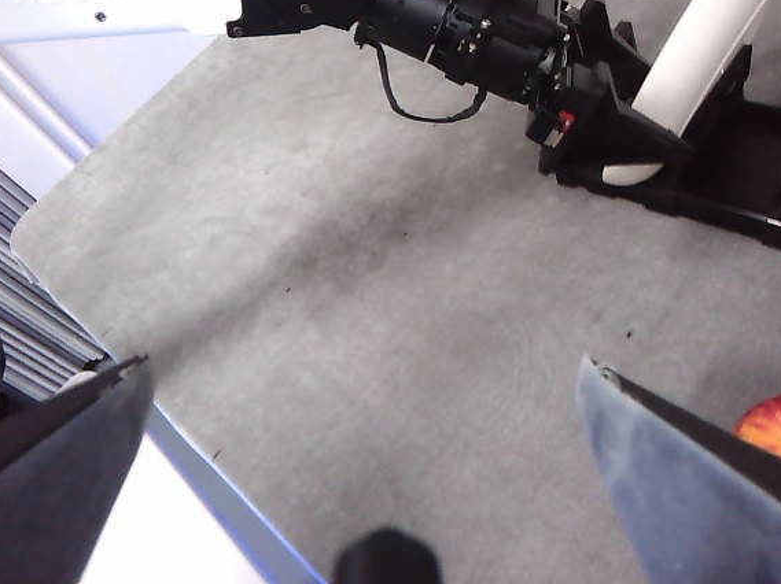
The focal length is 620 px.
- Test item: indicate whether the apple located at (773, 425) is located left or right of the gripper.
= right
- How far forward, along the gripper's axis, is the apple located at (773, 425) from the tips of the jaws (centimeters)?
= 13.9
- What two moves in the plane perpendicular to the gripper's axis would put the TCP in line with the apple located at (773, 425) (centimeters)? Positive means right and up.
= (19.5, -11.8)
